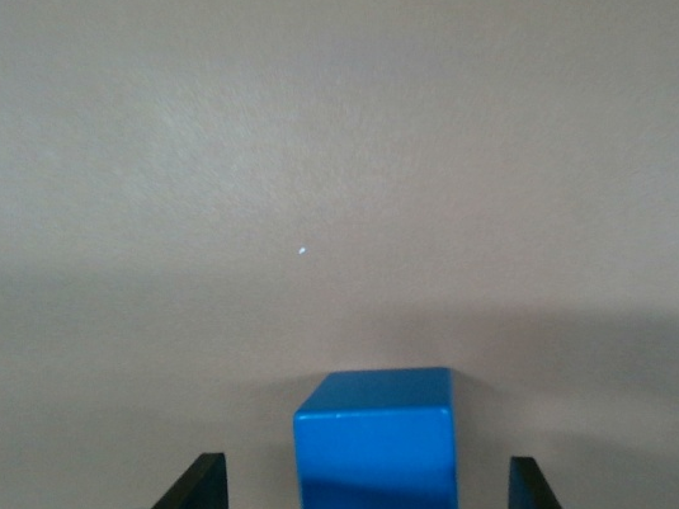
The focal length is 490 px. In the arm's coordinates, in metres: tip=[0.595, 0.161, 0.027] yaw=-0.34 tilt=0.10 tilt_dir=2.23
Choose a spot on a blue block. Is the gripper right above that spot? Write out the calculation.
Blue block: at (375, 441)
Going straight down, the gripper lands at: (373, 470)
Error right in the picture ≈ 0.003 m
Error up in the picture ≈ 0.017 m
Picture right, in the arm's axes = (cos(yaw), sin(yaw)) = (cos(-0.34), sin(-0.34)) = (0.943, -0.333)
Picture up, in the arm's axes = (-sin(yaw), cos(yaw)) = (0.333, 0.943)
Move = error right × picture right + error up × picture up = 0.003 × (0.943, -0.333) + 0.017 × (0.333, 0.943) = (0.008, 0.015) m
Goal = tip + move = (0.595, 0.161) + (0.008, 0.015) = (0.603, 0.176) m
Distance to move = √(0.008² + 0.015²) = 0.017 m
Lined up (within 0.02 m)? 0.017 < 0.02, so yes
